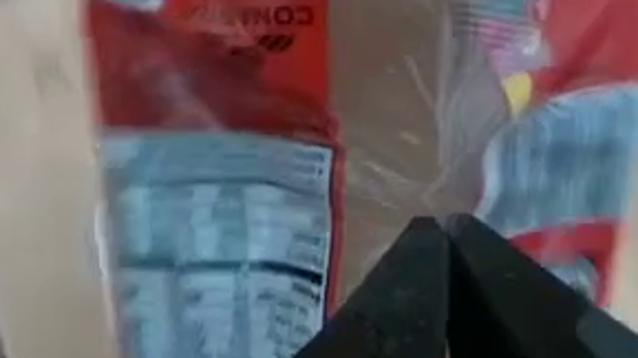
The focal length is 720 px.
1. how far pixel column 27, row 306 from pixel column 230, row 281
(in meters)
0.102 meters
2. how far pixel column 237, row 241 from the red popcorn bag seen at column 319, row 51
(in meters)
0.037 meters
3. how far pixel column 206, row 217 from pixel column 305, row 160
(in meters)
0.022 meters
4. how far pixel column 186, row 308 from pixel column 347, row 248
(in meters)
0.034 meters
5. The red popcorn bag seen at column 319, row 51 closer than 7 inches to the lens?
yes
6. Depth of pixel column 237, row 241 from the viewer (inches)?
5.1 inches
